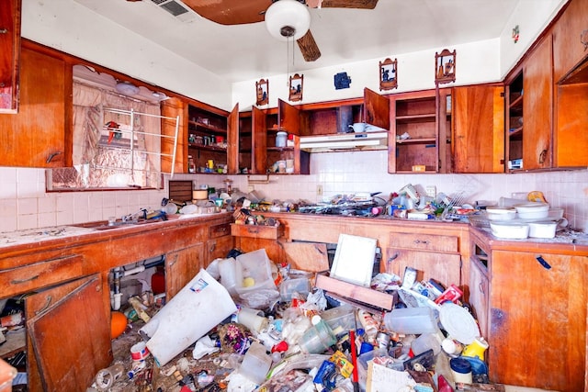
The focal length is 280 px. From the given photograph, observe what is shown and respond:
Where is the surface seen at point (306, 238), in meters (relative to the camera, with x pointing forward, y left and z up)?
(2.85, -0.13, -0.44)

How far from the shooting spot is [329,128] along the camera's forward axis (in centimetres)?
348

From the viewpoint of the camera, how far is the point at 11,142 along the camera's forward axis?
5.53ft

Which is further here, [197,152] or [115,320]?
[197,152]

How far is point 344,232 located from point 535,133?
1.59m

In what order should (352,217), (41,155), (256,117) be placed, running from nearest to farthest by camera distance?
1. (41,155)
2. (352,217)
3. (256,117)

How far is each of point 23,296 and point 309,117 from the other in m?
3.04

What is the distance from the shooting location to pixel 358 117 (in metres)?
3.25

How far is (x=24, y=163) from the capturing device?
1742 millimetres

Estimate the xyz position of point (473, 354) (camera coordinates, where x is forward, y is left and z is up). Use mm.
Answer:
(1633, -1060, -938)

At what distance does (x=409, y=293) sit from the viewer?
2.24 meters

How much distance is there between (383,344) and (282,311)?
0.85 metres

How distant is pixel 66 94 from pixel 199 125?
1319 mm

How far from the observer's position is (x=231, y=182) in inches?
152

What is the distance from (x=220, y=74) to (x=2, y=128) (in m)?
2.25

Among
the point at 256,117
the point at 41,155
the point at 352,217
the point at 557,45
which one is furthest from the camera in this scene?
the point at 256,117

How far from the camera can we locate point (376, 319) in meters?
2.03

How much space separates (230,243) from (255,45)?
6.79ft

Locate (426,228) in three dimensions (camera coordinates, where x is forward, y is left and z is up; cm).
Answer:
(239, -115, -28)

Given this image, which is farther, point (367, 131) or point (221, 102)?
point (221, 102)

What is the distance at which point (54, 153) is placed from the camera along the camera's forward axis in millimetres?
1892

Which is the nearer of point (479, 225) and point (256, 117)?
point (479, 225)

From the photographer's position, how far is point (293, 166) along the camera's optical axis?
334 centimetres
